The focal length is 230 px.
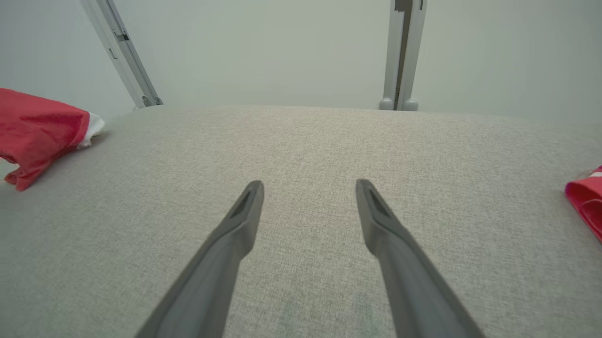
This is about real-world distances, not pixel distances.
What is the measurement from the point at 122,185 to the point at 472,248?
375 mm

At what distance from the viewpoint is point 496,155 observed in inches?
9.80

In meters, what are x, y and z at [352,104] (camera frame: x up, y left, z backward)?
(0.210, -0.168, -0.767)

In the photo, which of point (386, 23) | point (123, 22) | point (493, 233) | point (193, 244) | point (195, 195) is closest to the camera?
point (493, 233)

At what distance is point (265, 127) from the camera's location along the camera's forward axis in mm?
364

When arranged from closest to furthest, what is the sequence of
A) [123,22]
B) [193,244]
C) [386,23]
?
[193,244] → [386,23] → [123,22]

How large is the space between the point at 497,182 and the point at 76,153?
60.2 cm

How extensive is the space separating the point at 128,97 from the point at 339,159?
993mm

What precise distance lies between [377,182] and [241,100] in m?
0.794

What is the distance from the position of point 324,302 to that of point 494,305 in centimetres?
10.6

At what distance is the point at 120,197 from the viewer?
0.888 feet

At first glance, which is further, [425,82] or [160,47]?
[160,47]

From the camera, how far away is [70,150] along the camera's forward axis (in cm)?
38.8

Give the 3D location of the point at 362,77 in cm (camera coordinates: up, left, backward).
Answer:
(27.5, -18.4, -70.6)

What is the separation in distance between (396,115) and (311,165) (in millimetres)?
188

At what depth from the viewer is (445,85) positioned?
63.7 centimetres

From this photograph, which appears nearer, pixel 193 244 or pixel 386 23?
pixel 193 244

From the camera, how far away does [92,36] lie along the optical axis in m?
0.750

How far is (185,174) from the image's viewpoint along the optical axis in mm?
286

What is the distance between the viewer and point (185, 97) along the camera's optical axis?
39.45 inches

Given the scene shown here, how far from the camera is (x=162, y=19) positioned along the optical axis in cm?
80.9

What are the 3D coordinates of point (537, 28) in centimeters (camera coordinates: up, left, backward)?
(31.5, -52.8, -49.2)

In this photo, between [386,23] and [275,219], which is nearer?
[275,219]
